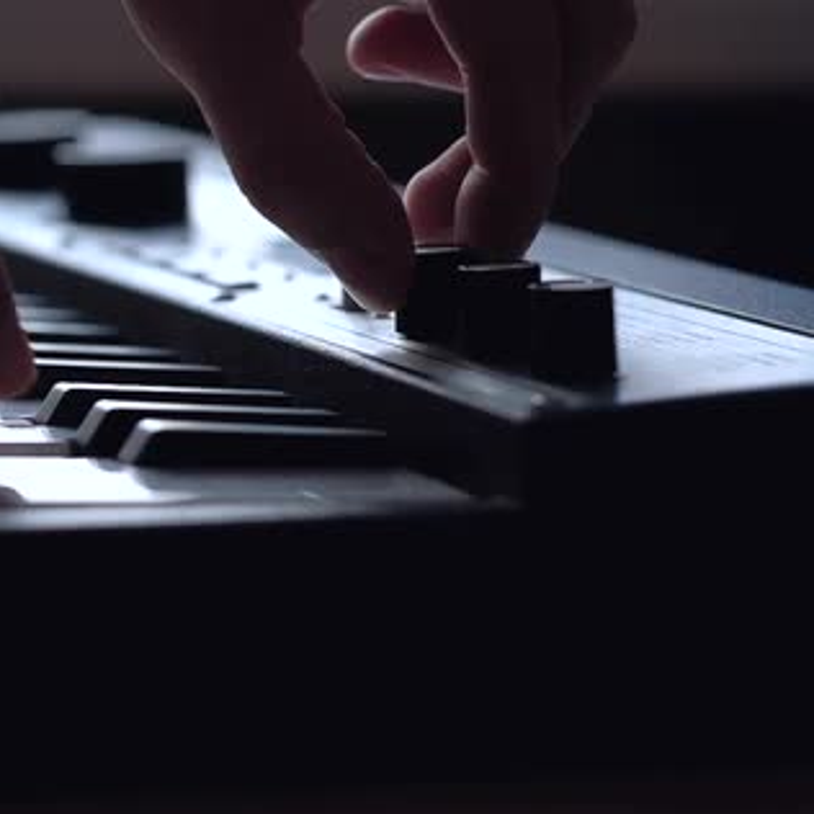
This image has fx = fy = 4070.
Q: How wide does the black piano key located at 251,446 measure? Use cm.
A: The black piano key located at 251,446 has a width of 1.0 cm.
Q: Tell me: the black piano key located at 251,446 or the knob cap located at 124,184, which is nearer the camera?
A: From the camera's viewpoint, the closer of the black piano key located at 251,446 and the knob cap located at 124,184 is the black piano key.
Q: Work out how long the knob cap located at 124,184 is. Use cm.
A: Lengthwise, the knob cap located at 124,184 comes in at around 4.5 cm.
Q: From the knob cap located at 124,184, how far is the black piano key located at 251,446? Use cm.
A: Straight-line distance, the knob cap located at 124,184 to the black piano key located at 251,446: 42.8 cm.
